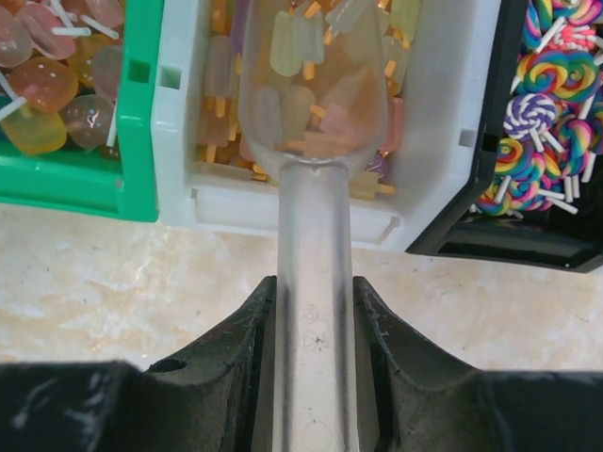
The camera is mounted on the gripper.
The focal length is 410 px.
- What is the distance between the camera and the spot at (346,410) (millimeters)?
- 117 mm.
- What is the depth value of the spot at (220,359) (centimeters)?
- 7.7 cm.
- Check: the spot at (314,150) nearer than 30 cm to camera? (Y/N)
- Y.
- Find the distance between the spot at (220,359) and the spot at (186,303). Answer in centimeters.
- 15.8 cm.
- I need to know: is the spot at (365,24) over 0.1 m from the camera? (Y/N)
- Y.
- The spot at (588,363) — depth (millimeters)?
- 280 mm.
